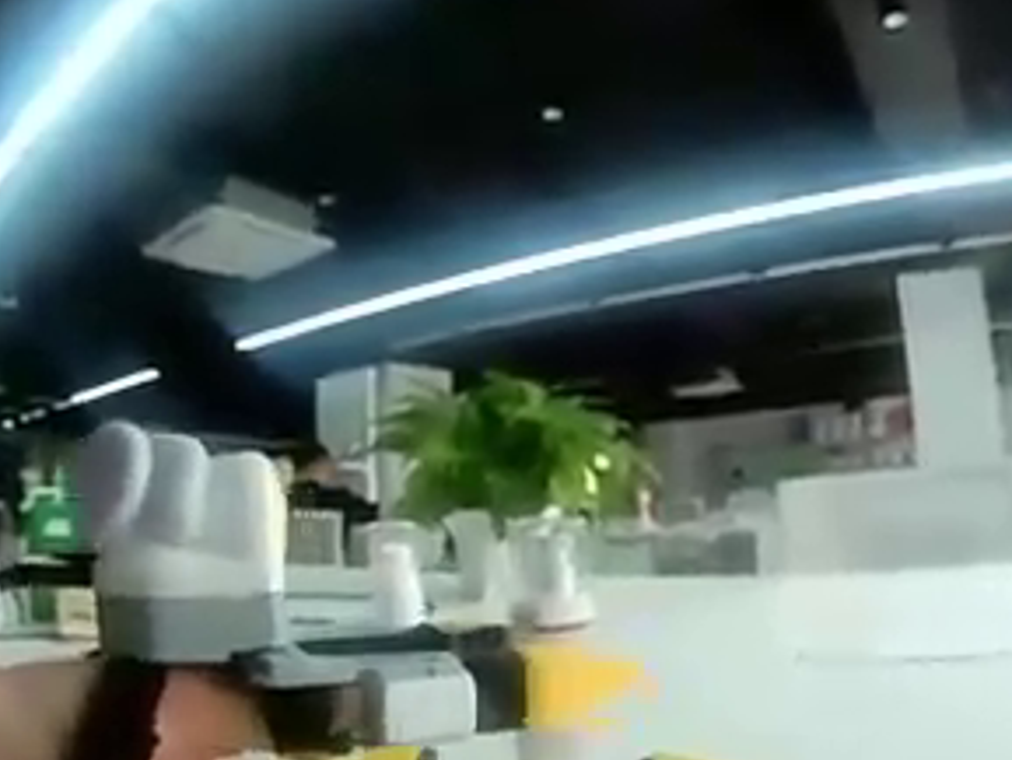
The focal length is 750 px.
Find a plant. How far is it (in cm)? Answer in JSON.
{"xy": [513, 450], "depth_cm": 96.2}
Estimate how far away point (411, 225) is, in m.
4.12
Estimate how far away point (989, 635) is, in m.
0.52
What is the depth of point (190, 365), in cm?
548.9
